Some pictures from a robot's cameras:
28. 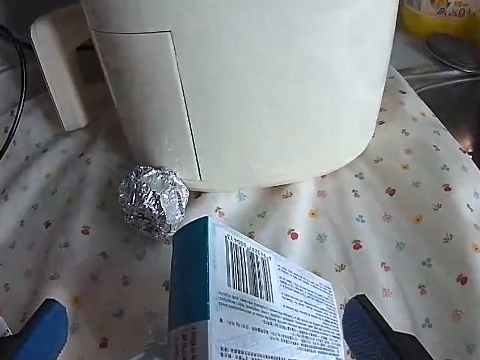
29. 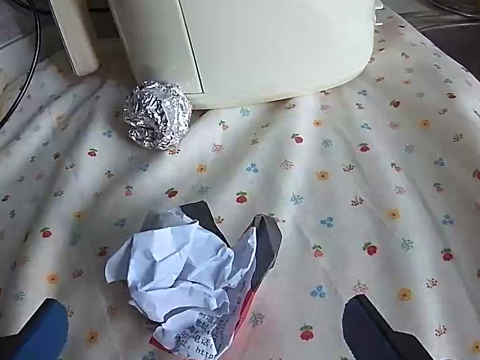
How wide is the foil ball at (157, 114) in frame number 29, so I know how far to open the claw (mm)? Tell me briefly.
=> 47mm, roughly.
